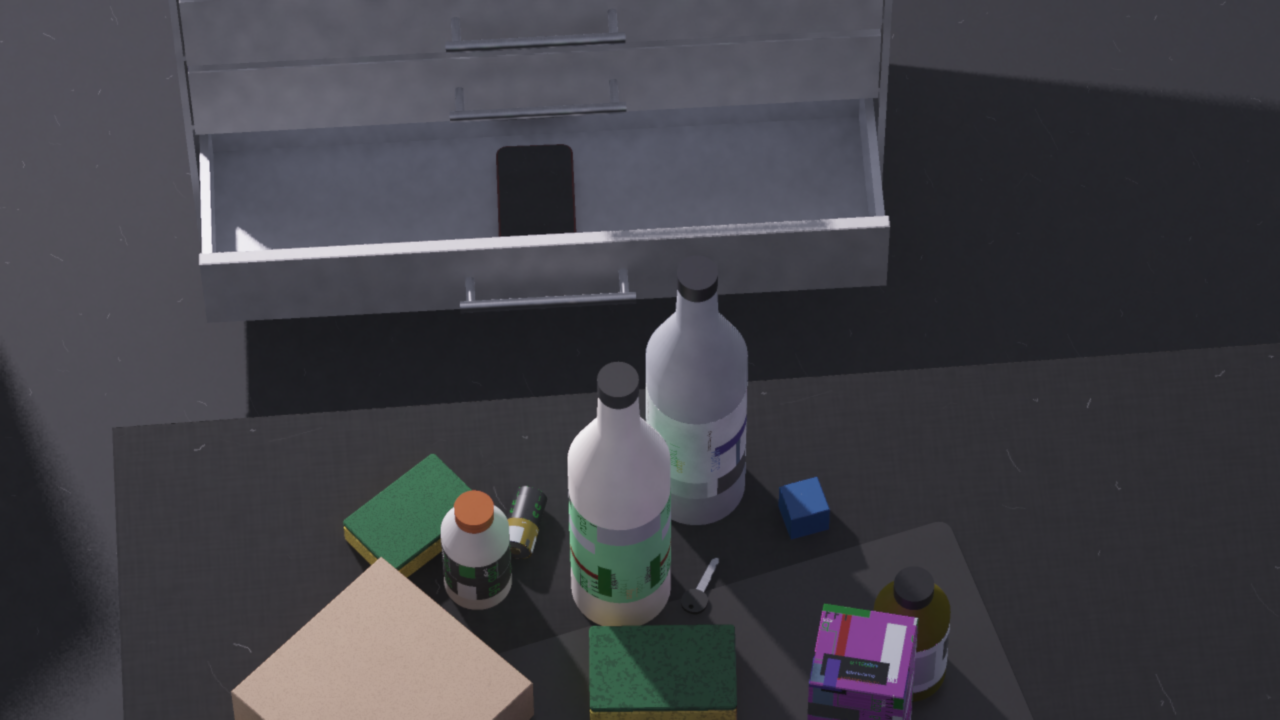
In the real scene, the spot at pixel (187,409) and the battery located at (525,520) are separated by 1.04m, point to point.
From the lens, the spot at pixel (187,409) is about 5.38m away.
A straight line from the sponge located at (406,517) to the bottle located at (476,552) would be 0.10m long.
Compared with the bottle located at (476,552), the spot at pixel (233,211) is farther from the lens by 1.03m.
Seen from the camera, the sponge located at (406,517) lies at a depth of 4.41m.
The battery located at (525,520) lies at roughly 4.41m from the camera.
